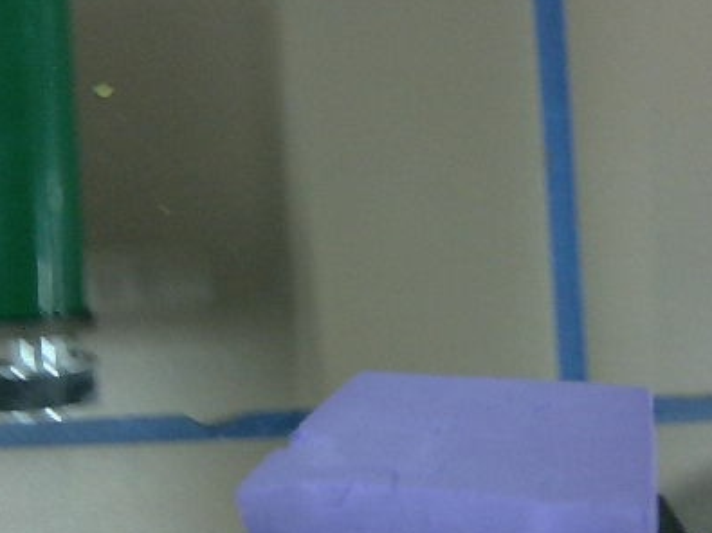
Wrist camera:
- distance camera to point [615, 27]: 27.1 centimeters
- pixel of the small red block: No small red block visible
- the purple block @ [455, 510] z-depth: 12.6 centimeters
